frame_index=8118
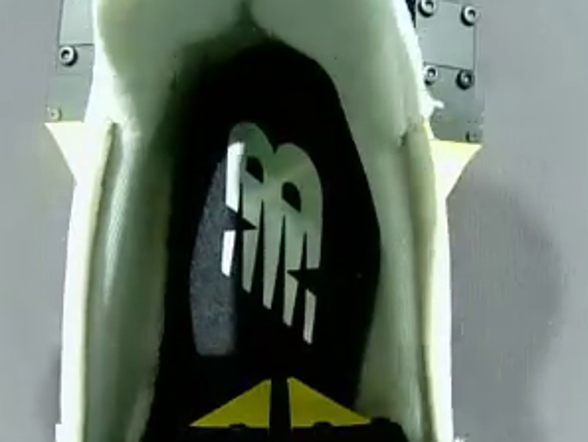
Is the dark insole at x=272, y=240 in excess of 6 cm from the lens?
yep
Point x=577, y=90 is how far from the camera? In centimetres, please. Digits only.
17
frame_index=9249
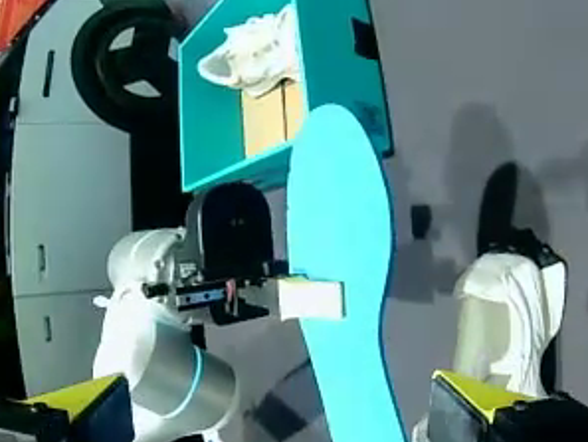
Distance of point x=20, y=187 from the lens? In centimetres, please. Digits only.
213
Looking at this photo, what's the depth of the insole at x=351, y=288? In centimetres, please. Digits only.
24
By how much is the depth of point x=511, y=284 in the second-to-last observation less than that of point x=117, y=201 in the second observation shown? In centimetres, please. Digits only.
237
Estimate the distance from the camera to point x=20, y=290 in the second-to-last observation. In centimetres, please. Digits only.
15
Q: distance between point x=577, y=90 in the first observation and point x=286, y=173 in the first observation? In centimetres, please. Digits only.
16
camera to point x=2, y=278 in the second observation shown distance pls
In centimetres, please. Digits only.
215
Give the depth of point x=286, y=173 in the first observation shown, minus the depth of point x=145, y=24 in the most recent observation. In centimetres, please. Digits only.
-263
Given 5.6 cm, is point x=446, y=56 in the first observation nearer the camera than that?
nope
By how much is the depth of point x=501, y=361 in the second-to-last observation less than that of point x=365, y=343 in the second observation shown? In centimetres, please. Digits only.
8
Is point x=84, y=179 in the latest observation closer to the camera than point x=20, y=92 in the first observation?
nope
